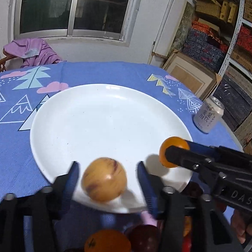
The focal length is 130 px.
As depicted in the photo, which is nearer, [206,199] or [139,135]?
[206,199]

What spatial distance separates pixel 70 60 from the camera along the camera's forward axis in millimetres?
1072

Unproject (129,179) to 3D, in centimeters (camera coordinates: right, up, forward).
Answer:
(0.6, -7.1, 16.8)

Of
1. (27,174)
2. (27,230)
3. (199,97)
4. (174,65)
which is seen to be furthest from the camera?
(174,65)

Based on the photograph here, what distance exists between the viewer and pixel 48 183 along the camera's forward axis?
136 millimetres

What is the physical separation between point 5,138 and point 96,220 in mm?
195

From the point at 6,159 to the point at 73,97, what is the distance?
0.550 feet

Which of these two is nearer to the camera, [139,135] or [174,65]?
[139,135]

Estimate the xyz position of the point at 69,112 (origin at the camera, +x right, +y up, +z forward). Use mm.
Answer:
(-100, 25, 221)

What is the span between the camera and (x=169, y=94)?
0.415 metres

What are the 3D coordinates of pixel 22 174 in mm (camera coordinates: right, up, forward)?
(-138, -64, 130)

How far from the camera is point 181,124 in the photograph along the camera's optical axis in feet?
0.797

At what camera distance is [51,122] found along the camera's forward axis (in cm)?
18.3

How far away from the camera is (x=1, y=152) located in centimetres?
13.3

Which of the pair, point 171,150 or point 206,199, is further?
point 171,150

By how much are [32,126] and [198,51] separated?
1.606 meters

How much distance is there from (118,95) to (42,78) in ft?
0.715

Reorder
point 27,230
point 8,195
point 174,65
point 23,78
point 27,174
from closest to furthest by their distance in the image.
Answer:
point 8,195 → point 27,230 → point 27,174 → point 23,78 → point 174,65

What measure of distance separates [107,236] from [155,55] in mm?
1583

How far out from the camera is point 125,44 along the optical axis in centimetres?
118.6

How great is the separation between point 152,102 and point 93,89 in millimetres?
132

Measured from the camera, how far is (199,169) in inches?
4.07

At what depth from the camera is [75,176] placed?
0.100m
